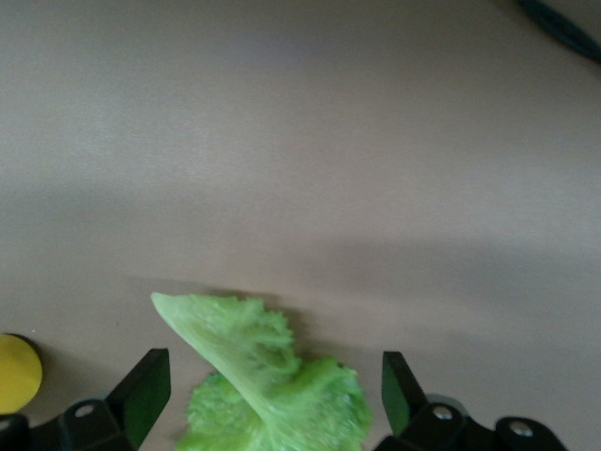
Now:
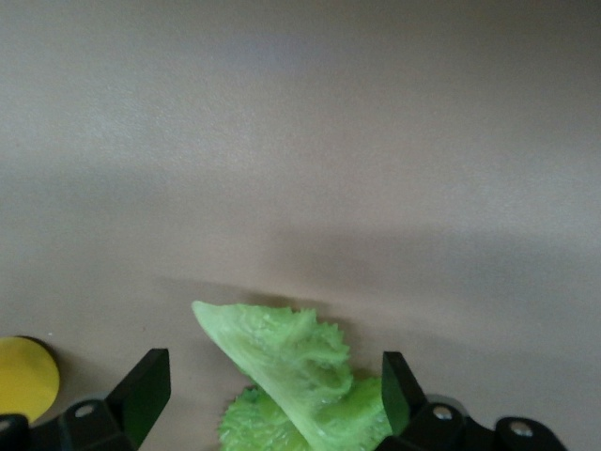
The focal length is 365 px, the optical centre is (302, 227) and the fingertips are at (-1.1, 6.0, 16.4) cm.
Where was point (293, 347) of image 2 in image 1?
[242, 331]
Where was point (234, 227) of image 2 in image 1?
[194, 231]
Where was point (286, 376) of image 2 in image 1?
[236, 356]
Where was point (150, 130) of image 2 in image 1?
[119, 148]
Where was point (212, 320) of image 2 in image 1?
[169, 309]
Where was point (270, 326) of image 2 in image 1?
[219, 313]
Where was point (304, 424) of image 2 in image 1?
[256, 400]
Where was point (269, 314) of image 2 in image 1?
[218, 302]
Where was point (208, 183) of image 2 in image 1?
[170, 193]
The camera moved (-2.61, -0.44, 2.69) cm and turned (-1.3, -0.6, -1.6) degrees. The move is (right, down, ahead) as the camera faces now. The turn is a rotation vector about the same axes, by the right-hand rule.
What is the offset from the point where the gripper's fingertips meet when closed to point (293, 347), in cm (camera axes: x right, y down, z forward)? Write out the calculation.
In image 1: (242, 331)
Lens distortion: small
Corrected for the turn = (242, 331) rotated by (1.3, 0.6, 1.6) degrees = (244, 320)
Shift in x = 244 − 293 = -49 px
Pixels from centre = 244 − 302 = -58 px
Depth = (focal length × move right − pixels from centre × move ahead) ÷ shift = (365 × (-2.61) − (-58) × 2.69) ÷ (-49) = (-952.65 − (-156.02)) ÷ (-49) = -796.63 ÷ (-49) = 16.3 cm
Right of the camera = (x − centre x) × depth ÷ focal length = (293 − 302) × 16.3 ÷ 365 = -0.4 cm
Down from the camera = (y − centre y) × depth ÷ focal length = (347 − 227) × 16.3 ÷ 365 = 5.4 cm
Offset = (right, down, depth) − fingertips = (-0.4, 5.4, 16.3) − (-1.1, 6.0, 16.4) = (0.7, -0.6, -0.1) cm
Between the fingers? yes
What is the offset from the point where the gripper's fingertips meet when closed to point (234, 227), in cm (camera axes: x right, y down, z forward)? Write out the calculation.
In image 1: (194, 231)
Lens distortion: small
Corrected for the turn = (194, 231) rotated by (1.3, 0.6, 1.6) degrees = (198, 220)
Shift in x = 198 − 234 = -36 px
Pixels from centre = 198 − 302 = -104 px
Depth = (focal length × move right − pixels from centre × move ahead) ÷ shift = (365 × (-2.61) − (-104) × 2.69) ÷ (-36) = (-952.65 − (-279.76)) ÷ (-36) = -672.89 ÷ (-36) = 18.7 cm
Right of the camera = (x − centre x) × depth ÷ focal length = (234 − 302) × 18.7 ÷ 365 = -3.5 cm
Down from the camera = (y − centre y) × depth ÷ focal length = (227 − 227) × 18.7 ÷ 365 = 0.0 cm
Offset = (right, down, depth) − fingertips = (-3.5, 0.0, 18.7) − (-1.1, 6.0, 16.4) = (-2.4, -6.0, 2.3) cm
Between the fingers? no
